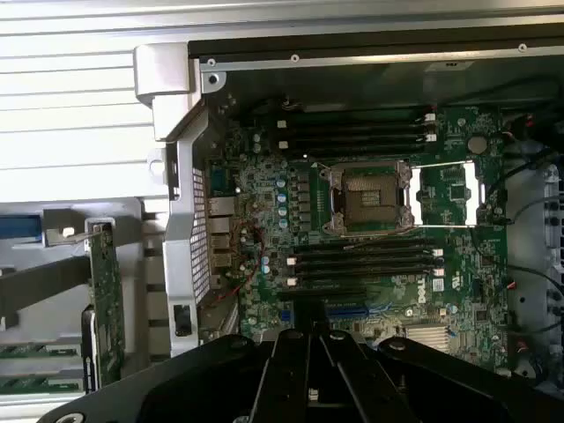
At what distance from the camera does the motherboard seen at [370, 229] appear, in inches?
Roughly 14.0 in from the viewpoint.
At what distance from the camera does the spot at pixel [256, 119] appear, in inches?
Roughly 14.0 in from the viewpoint.
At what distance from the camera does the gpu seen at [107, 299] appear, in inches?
Roughly 12.5 in from the viewpoint.
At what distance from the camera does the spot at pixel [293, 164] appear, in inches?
Roughly 14.0 in from the viewpoint.
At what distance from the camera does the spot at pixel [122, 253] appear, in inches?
Roughly 14.8 in from the viewpoint.
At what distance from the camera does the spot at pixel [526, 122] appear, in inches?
Roughly 12.7 in from the viewpoint.
